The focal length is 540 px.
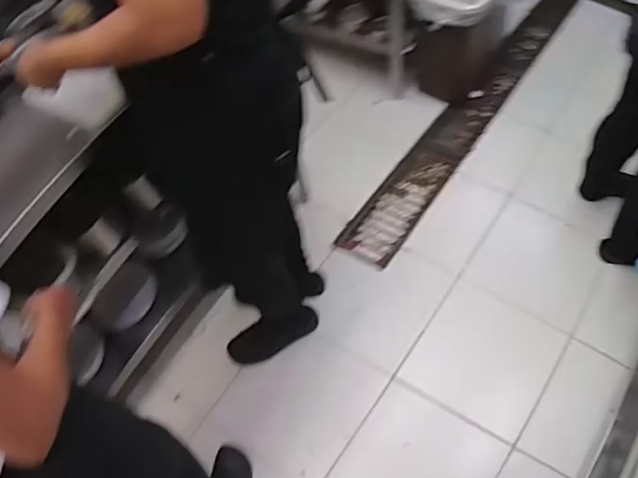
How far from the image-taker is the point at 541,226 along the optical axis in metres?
1.719

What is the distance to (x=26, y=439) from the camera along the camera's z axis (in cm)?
45.4

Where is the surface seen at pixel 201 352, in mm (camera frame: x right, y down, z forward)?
(-369, 345, 1619)

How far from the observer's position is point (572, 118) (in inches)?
74.32

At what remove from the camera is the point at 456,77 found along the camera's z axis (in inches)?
78.08

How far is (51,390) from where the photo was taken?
497mm

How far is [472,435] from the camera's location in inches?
54.96

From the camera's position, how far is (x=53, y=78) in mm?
806

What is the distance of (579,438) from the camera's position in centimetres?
129.5

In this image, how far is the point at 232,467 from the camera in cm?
137.9
